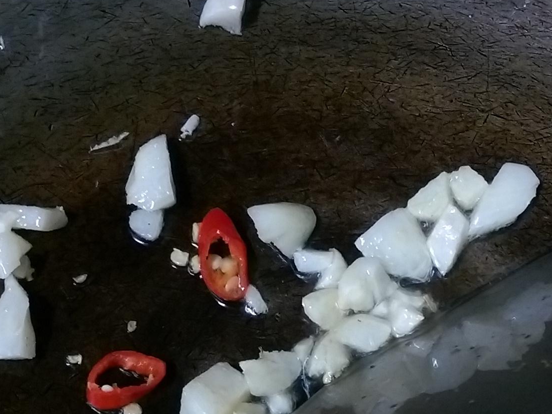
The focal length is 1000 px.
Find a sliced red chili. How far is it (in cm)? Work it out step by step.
Position in the image: (220, 265)
Edges: (212, 210), (232, 300)
Size in the image = √((232 - 212)² + (300 - 210)²) = 92 px
Physical size ≈ 1.5 cm
Distance = focal length × physical size / size in the image = 1000 × 1.5 / 92 = 16.3 cm
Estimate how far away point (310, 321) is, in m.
0.16
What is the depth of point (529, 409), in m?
0.13
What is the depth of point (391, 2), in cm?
18.0
